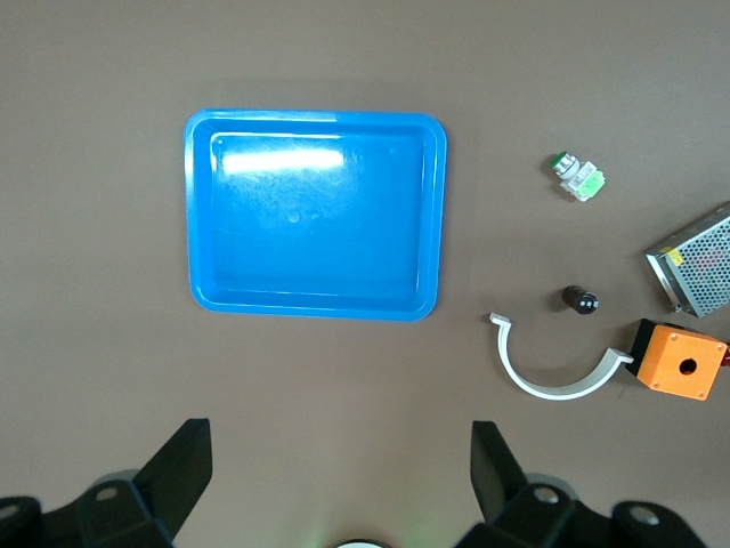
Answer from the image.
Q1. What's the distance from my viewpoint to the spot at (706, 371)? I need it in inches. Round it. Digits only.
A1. 22

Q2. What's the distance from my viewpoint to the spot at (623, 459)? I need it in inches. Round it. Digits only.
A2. 25

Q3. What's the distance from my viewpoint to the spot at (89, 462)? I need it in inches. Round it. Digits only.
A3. 27

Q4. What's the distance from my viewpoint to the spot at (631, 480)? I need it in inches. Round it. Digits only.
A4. 26

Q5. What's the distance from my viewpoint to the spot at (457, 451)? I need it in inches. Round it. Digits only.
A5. 26

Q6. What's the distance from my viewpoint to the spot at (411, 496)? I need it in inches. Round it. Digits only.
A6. 26

